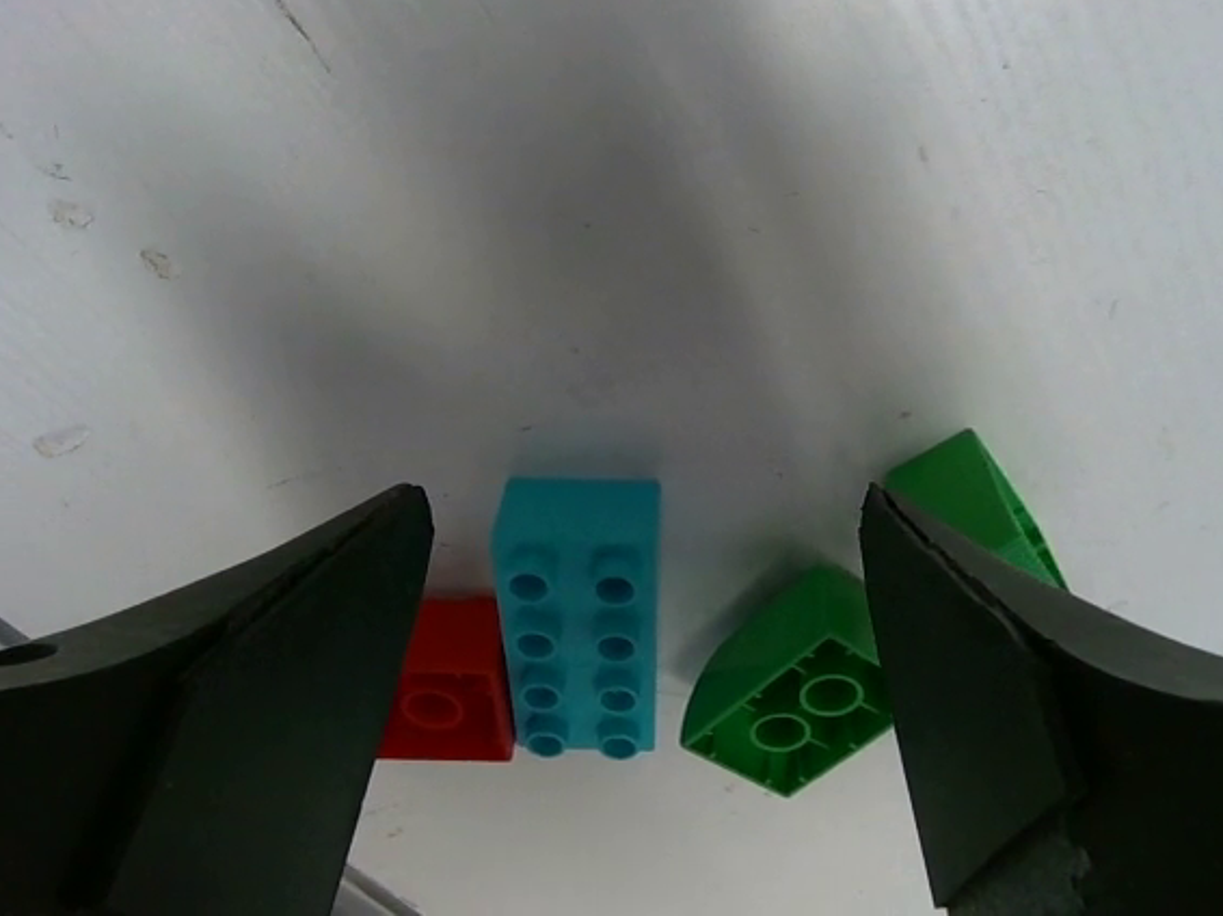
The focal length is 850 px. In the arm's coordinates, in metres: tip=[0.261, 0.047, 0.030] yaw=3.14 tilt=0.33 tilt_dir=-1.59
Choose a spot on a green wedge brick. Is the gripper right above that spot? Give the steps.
Green wedge brick: at (791, 698)
Where the gripper would land: (647, 435)
Offset right in the image: about 0.031 m
Offset up in the image: about -0.055 m
Image right, in the arm's axes = (cos(yaw), sin(yaw)) = (cos(3.14), sin(3.14)) = (-1.000, 0.002)
Image up, in the arm's axes = (-sin(yaw), cos(yaw)) = (-0.002, -1.000)
Move = offset right * image right + offset up * image up = 0.031 * (-1.000, 0.002) + (-0.055) * (-0.002, -1.000) = (-0.031, 0.055) m
Goal = tip + move = (0.261, 0.047) + (-0.031, 0.055) = (0.230, 0.102) m
Distance to move = sqrt((-0.031)^2 + 0.055^2) = 0.063 m
Lined up (within 0.02 m)? 0.063 >= 0.02, so no
